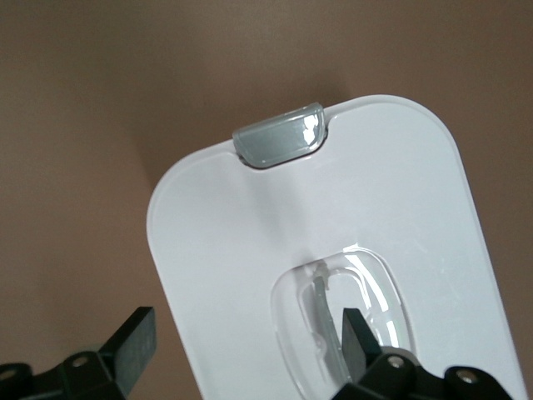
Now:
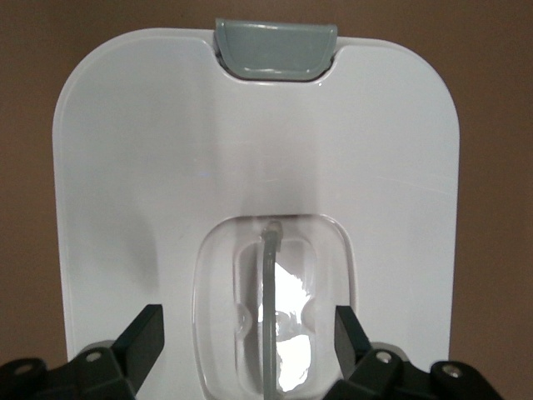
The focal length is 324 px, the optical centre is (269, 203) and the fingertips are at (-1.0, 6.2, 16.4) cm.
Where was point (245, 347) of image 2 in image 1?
[326, 363]
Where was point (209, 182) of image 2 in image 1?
[263, 249]
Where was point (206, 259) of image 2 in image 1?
[278, 304]
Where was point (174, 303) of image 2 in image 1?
[263, 342]
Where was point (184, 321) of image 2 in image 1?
[274, 353]
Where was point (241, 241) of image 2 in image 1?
[300, 284]
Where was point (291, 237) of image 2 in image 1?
[338, 272]
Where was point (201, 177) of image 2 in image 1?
[256, 247]
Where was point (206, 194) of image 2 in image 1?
[264, 258]
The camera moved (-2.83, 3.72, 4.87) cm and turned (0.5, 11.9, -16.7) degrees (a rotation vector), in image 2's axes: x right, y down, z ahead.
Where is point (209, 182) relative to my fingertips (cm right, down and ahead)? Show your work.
Match in image 1: (263, 249)
Lens distortion: small
Without the rotation = (263, 249) rotated by (-0.5, -11.9, 16.7) degrees = (181, 240)
Parallax in y = 240 − 182 = 58 px
Pixels from centre = 240 − 203 = 37 px
Depth = (focal length × move down − pixels from centre × move ahead) ÷ parallax = (324 × 3.72 − 37 × 4.87) ÷ 58 = (1205.28 − 180.19) ÷ 58 = 1025.09 ÷ 58 = 17.7 cm
Right of the camera = (x − centre x) × depth ÷ focal length = (209 − 269) × 17.7 ÷ 324 = -3.3 cm
Down from the camera = (y − centre y) × depth ÷ focal length = (182 − 203) × 17.7 ÷ 324 = -1.1 cm
From the fingertips = (right, down, depth) − fingertips = (-3.3, -1.1, 17.7) − (-1.0, 6.2, 16.4) = (-2.3, -7.3, 1.3) cm
Is that point where the fingertips would close? no
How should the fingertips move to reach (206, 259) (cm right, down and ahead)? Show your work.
Match in image 1: (278, 304)
Lens distortion: small
Without the rotation = (278, 304) rotated by (-0.5, -11.9, 16.7) degrees = (180, 298)
Parallax in y = 298 − 259 = 39 px
Pixels from centre = 298 − 203 = 95 px
Depth = (focal length × move down − pixels from centre × move ahead) ÷ parallax = (324 × 3.72 − 95 × 4.87) ÷ 39 = (1205.28 − 462.65) ÷ 39 = 742.63 ÷ 39 = 19.0 cm
Right of the camera = (x − centre x) × depth ÷ focal length = (206 − 269) × 19.0 ÷ 324 = -3.7 cm
Down from the camera = (y − centre y) × depth ÷ focal length = (259 − 203) × 19.0 ÷ 324 = 3.3 cm
From the fingertips = (right, down, depth) − fingertips = (-3.7, 3.3, 19.0) − (-1.0, 6.2, 16.4) = (-2.7, -2.9, 2.6) cm
Is that point where the fingertips would close? no
